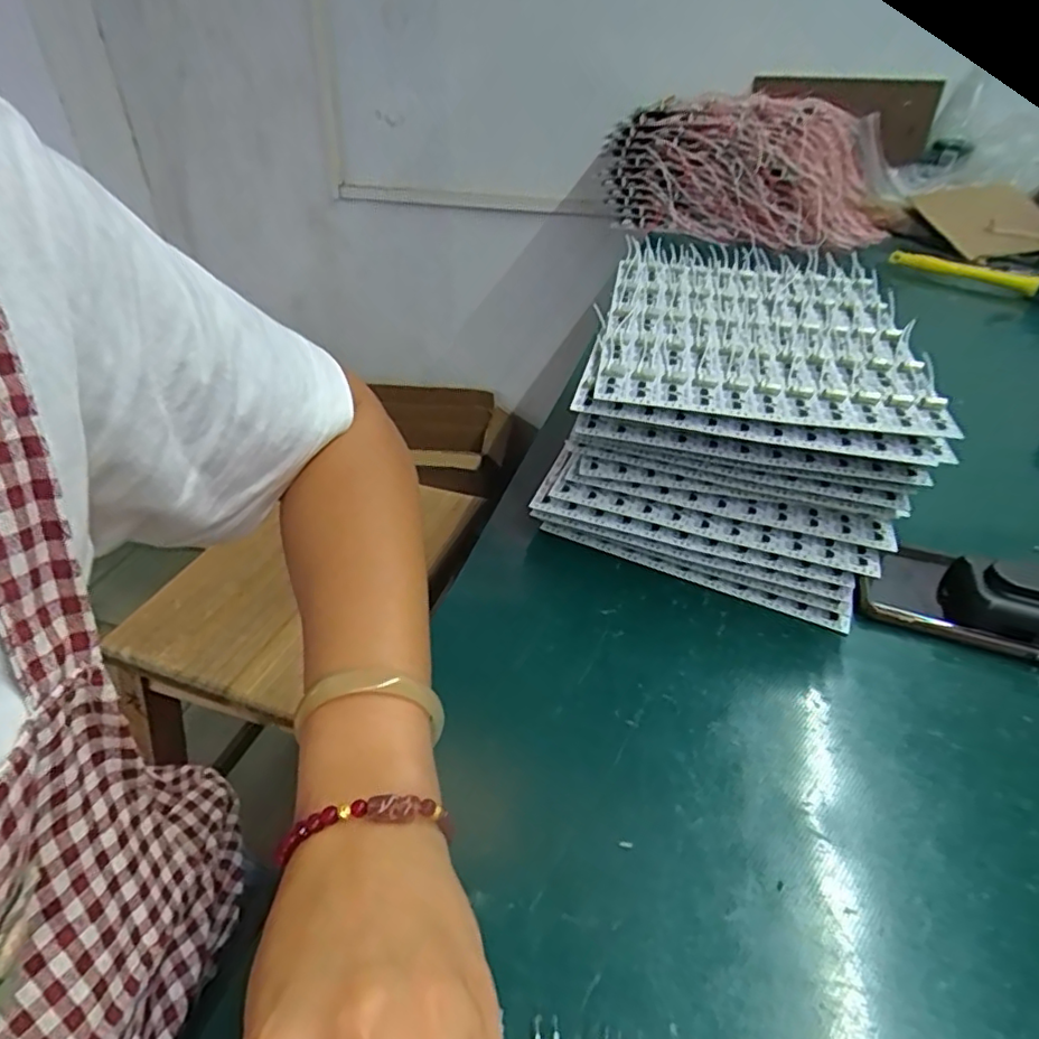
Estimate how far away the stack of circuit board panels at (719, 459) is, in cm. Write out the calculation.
Edge pixels: (596, 337), (956, 462)
Physical size ≈ 28.2 cm
Size in the image = sqrt((956 - 596)^2 + (462 - 337)^2) = 381 px
Focal length ≈ 650 px
Depth = focal length * physical size / size in the image = 650 * 28.2 / 381 = 48.1 cm
